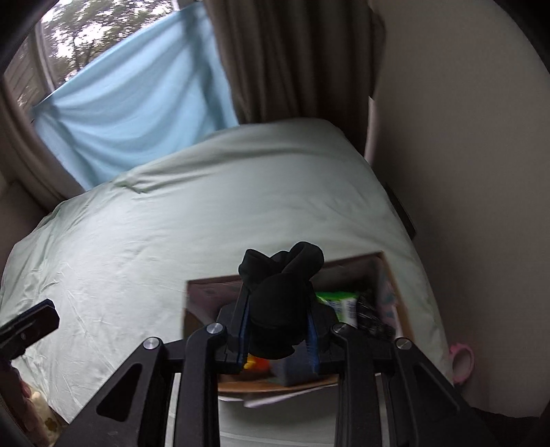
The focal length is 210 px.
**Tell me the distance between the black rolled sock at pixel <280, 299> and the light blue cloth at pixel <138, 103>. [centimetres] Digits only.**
105.7

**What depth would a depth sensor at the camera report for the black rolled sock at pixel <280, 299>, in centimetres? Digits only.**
9.8

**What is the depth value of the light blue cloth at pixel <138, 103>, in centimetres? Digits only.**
66.9

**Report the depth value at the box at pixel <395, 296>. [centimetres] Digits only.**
24.2

